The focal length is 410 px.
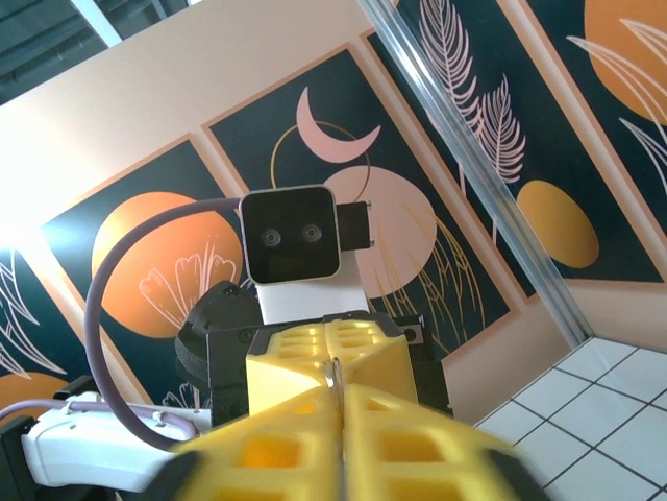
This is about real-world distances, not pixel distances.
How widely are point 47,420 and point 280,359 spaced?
0.336 metres

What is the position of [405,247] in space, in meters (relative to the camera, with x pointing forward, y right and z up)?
(0.798, 0.141, 0.013)

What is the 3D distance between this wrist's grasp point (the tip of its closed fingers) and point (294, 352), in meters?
0.038

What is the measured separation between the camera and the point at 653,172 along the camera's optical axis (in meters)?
0.501

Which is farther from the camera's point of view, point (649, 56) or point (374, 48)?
point (374, 48)

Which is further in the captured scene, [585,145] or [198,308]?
[585,145]

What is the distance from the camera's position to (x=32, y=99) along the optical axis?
709mm

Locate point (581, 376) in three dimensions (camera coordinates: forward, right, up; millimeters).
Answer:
(691, 420, -205)

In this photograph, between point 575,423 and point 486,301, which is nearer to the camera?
point 575,423

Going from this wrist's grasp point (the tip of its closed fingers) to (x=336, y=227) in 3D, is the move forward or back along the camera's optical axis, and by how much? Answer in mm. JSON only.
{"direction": "forward", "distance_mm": 95}

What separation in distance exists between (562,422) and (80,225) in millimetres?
854

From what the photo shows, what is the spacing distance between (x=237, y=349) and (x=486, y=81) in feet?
2.161

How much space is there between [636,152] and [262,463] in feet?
1.990

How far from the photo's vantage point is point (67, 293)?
0.713m

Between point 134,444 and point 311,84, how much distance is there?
0.673 meters

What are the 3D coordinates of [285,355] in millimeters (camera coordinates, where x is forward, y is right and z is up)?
(127, -15, -31)

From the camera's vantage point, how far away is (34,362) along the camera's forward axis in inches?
27.76

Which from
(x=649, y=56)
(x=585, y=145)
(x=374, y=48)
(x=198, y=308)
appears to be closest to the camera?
(x=198, y=308)

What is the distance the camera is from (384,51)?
2.611 feet

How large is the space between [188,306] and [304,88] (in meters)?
0.459

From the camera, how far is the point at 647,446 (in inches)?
19.79

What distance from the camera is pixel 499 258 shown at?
0.818 meters

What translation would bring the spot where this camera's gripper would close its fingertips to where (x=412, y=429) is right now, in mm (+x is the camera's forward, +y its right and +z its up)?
(-23, 11, 5)

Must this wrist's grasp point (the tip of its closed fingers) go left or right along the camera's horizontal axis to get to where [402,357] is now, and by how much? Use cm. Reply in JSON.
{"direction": "right", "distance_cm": 1.8}

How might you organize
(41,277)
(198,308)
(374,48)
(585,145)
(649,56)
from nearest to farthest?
(198,308)
(649,56)
(585,145)
(41,277)
(374,48)

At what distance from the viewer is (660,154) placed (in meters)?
0.482

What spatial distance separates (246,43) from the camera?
0.762m
